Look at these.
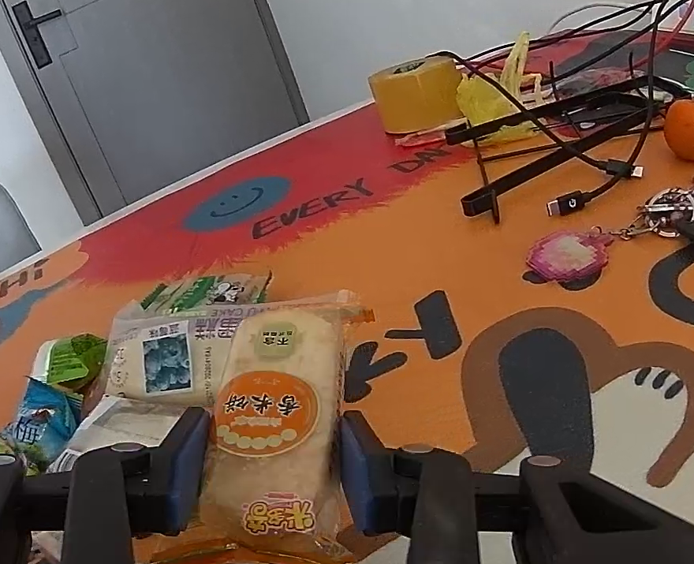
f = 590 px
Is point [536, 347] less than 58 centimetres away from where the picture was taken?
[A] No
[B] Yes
B
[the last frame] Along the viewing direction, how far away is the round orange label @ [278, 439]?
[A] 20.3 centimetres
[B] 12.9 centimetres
B
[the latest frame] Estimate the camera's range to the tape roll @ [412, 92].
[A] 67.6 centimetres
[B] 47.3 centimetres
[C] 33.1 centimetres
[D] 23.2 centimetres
B
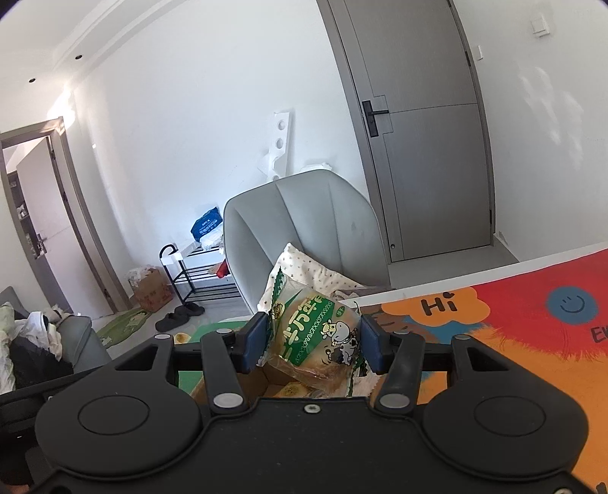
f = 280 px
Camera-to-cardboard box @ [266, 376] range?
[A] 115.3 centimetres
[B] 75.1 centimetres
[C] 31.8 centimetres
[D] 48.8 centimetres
C
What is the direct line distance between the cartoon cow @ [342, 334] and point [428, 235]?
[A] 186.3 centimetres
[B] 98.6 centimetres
A
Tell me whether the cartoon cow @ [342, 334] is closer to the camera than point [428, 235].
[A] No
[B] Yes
B
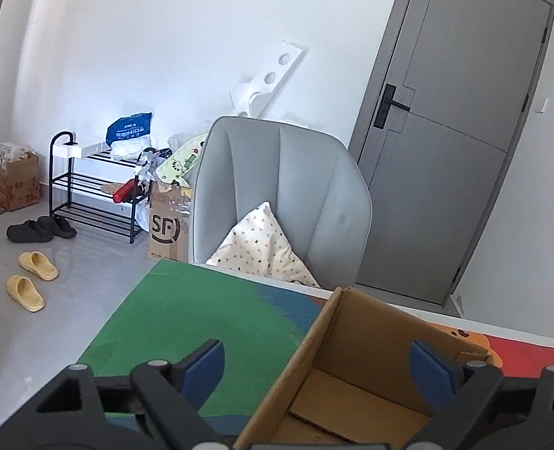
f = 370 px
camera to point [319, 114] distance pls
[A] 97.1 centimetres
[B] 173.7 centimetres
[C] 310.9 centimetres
B
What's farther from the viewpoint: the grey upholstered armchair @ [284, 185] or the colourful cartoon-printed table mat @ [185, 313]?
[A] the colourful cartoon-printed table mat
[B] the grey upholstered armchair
B
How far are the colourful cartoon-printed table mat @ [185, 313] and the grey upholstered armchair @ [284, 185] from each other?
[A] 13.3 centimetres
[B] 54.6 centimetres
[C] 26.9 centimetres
B
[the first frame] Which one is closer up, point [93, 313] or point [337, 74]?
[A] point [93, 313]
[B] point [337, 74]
A
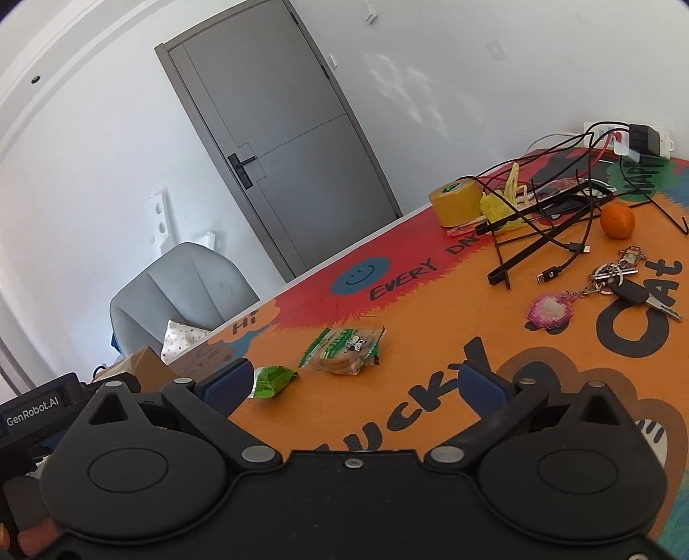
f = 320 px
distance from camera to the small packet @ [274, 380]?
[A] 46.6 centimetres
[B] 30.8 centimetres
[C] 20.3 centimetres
B
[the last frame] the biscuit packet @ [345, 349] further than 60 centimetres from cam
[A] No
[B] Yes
A
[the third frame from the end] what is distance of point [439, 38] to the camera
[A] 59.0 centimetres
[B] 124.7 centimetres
B
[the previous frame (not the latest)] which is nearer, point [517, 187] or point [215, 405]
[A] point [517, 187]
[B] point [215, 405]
B
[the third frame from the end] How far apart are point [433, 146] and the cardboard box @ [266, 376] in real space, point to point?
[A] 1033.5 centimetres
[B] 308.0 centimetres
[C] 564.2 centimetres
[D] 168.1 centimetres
D
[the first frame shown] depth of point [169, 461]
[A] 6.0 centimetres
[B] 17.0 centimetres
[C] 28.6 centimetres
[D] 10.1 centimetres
D
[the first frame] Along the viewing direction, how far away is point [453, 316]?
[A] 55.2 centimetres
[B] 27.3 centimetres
B
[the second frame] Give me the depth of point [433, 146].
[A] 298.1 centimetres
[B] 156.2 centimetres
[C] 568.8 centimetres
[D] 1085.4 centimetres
B
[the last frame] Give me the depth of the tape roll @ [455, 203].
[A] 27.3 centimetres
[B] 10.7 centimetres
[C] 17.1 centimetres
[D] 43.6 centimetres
D
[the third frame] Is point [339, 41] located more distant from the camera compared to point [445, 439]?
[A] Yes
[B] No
A
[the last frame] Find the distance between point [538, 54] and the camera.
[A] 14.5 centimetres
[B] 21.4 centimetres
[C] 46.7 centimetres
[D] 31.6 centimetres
C
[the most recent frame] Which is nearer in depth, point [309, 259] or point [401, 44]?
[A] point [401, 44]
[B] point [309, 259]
A
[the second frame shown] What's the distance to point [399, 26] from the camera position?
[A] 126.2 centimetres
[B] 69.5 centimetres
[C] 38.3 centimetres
A
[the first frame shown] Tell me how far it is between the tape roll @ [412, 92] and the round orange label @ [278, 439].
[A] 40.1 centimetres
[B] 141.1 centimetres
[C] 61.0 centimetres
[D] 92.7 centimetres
A
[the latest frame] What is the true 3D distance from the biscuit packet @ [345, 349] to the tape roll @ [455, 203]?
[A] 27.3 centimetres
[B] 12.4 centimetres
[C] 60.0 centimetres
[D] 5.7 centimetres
A
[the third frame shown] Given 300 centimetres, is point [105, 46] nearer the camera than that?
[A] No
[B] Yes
B
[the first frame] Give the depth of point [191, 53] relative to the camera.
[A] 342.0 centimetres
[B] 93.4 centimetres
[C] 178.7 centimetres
C
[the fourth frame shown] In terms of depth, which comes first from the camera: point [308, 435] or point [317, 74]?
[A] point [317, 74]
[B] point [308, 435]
B
